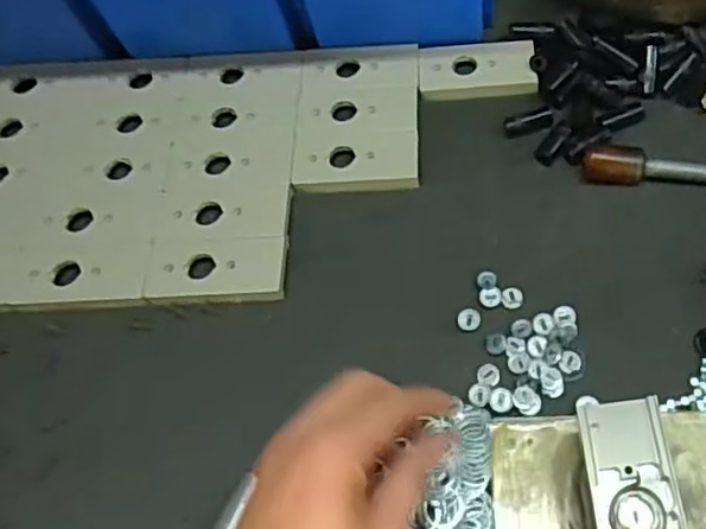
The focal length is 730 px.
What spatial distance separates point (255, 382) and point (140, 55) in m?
0.29

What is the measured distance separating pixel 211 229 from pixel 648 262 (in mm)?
308

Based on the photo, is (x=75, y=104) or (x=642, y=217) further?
(x=75, y=104)

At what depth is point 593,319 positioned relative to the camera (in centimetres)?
46.2

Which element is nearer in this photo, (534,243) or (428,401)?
(428,401)

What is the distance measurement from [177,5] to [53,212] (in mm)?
184

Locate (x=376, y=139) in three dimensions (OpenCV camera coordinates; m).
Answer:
(0.019, -0.094, 0.546)

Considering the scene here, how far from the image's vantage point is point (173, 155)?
575 millimetres

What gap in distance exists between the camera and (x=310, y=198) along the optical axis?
0.54m

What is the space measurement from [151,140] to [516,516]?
385 mm

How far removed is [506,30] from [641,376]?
297 mm

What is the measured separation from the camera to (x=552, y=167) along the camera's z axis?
52.2 centimetres

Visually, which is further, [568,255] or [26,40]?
[26,40]

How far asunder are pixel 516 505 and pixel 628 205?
224 mm

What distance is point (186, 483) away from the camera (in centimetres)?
49.2

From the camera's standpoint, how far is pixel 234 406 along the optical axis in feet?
1.65

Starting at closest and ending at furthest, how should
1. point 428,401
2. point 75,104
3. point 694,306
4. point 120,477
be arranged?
1. point 428,401
2. point 694,306
3. point 120,477
4. point 75,104

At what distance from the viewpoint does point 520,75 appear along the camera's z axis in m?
0.55

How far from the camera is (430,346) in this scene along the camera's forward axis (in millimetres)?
479

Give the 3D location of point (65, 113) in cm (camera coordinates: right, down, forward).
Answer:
(-22.1, -12.0, 61.6)

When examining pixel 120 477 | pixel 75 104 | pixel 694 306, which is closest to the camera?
pixel 694 306

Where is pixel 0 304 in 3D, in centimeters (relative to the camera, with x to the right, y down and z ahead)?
(-23.3, 2.6, 54.3)

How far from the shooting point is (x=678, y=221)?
479 millimetres
